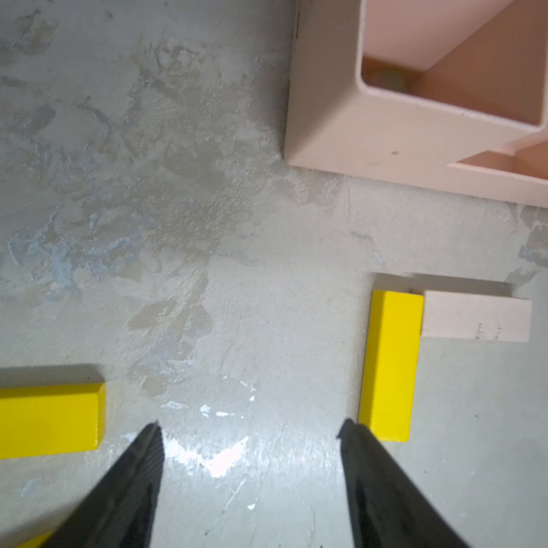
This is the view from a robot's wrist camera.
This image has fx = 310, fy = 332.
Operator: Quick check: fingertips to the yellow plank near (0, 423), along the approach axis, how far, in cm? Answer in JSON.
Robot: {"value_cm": 4.3}
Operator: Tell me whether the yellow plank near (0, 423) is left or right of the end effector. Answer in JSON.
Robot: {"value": "left"}
